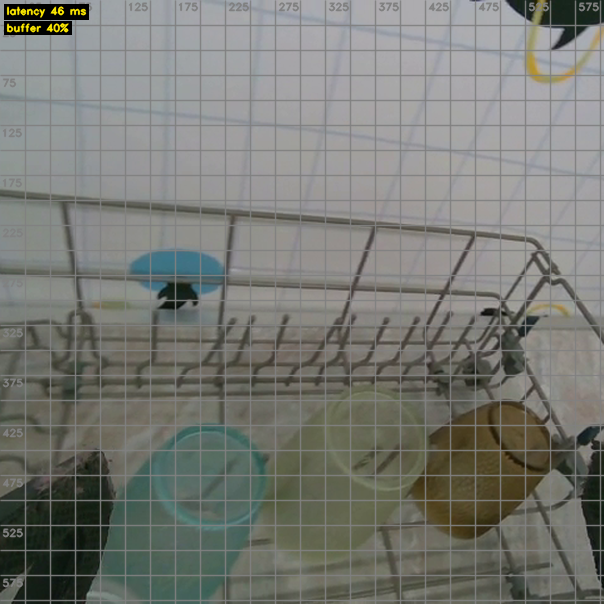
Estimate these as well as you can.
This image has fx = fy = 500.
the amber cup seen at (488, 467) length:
98mm.
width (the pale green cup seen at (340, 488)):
69mm.
